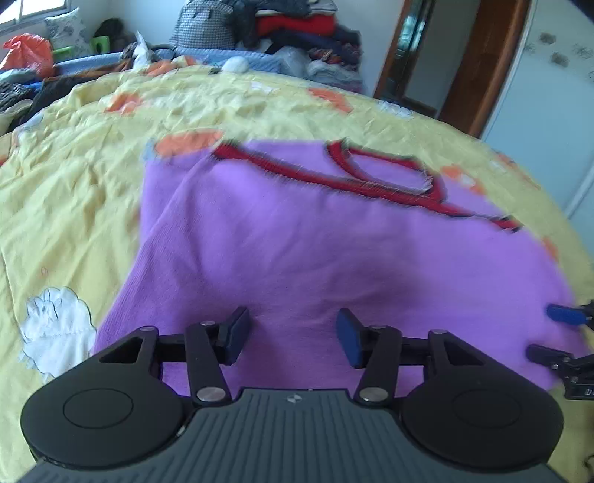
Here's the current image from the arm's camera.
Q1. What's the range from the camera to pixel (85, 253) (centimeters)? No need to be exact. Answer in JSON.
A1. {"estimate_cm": 17}

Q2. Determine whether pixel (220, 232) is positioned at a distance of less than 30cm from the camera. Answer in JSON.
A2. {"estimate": true}

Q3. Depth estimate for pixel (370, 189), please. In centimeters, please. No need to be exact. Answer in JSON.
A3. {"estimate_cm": 27}

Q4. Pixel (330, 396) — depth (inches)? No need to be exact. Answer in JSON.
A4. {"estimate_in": 2}

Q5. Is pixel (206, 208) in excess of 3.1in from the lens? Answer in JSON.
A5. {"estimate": true}

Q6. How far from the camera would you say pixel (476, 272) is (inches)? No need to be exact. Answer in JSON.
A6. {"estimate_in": 8}

